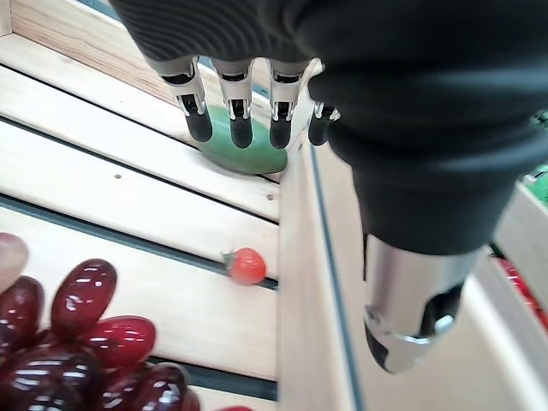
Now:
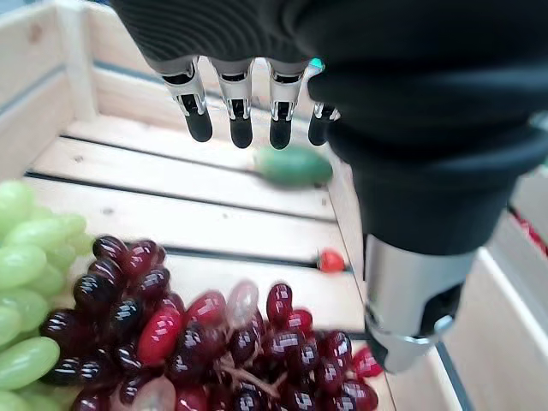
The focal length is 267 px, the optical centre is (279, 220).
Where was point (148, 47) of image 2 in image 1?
on the gripper
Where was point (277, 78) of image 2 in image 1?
on the gripper
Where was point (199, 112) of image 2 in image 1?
on the gripper
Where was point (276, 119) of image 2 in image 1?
on the gripper
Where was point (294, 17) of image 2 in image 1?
on the gripper
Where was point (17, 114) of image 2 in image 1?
out of view
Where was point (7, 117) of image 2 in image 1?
out of view
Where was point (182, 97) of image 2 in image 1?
on the gripper
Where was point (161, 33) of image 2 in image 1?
on the gripper
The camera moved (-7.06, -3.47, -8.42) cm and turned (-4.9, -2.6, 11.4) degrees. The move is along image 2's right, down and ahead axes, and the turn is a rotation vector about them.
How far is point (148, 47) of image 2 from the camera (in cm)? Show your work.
Same point in image 1: it moves with the camera, so can't triangulate
Depth ≈ 8.2 cm
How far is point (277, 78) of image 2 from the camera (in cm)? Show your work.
Same point in image 1: it moves with the camera, so can't triangulate
Depth ≈ 13.8 cm
